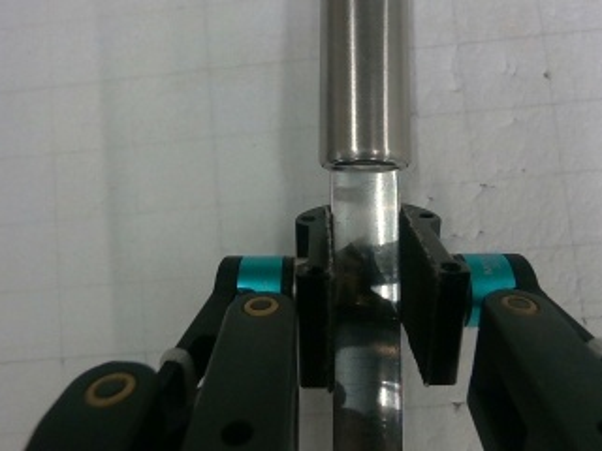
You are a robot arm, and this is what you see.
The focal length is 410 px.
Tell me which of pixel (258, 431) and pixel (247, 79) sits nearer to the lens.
Pixel (258, 431)
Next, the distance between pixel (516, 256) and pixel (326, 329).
1.5 inches
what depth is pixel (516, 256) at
2.9 inches
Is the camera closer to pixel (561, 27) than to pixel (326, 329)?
No
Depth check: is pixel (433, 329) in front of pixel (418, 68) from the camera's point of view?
Yes
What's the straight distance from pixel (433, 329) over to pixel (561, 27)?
3.9 inches
